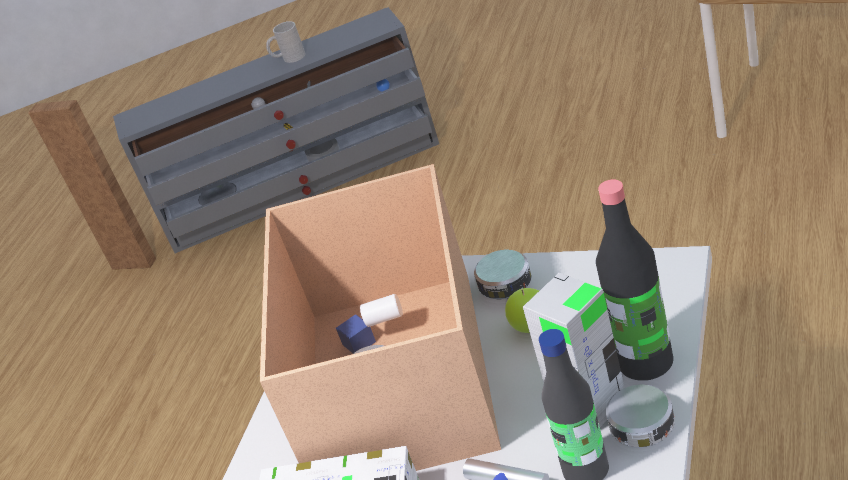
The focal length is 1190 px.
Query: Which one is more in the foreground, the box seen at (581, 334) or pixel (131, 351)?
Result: The box seen at (581, 334) sits closer.
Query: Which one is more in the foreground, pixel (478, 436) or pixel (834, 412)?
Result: Pixel (478, 436) sits closer.
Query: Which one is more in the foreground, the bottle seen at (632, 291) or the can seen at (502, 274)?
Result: The bottle sits closer.
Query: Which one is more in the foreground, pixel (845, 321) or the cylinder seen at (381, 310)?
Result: The cylinder seen at (381, 310) sits closer.
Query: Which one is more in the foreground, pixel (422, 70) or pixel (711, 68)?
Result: Pixel (711, 68) sits closer.
